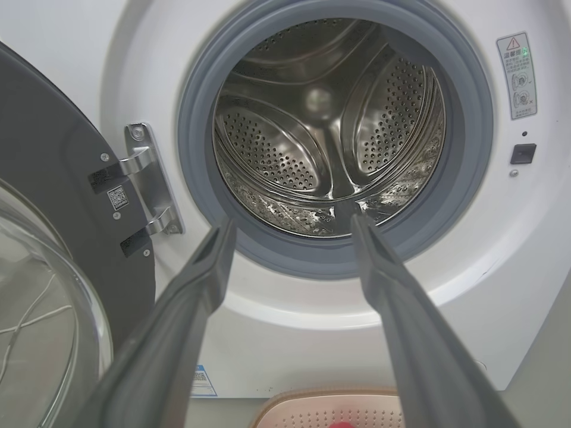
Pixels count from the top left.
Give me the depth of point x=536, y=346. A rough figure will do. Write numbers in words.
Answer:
Fifty-eight centimetres.
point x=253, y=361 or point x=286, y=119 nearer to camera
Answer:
Point x=253, y=361.
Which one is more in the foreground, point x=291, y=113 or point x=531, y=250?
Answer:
Point x=531, y=250.
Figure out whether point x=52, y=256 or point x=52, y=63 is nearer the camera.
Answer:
Point x=52, y=256.
